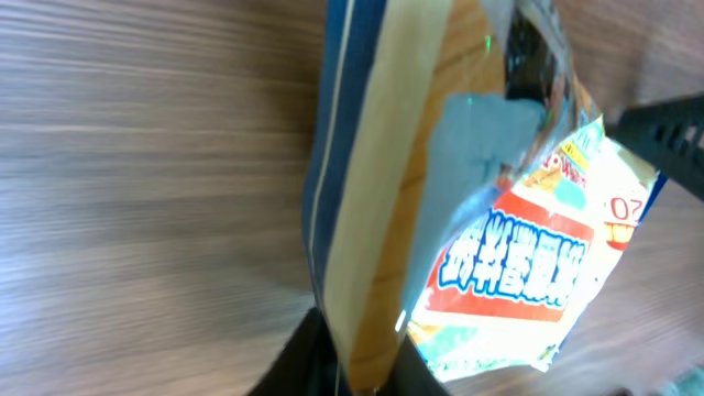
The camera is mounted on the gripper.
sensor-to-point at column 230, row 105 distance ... 98 mm
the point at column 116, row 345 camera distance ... 111 mm
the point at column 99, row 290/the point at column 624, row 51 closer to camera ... The point at column 99, row 290
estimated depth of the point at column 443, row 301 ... 141 mm
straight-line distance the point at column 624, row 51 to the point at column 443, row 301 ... 144 mm
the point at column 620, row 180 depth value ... 187 mm
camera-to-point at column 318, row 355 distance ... 71 mm
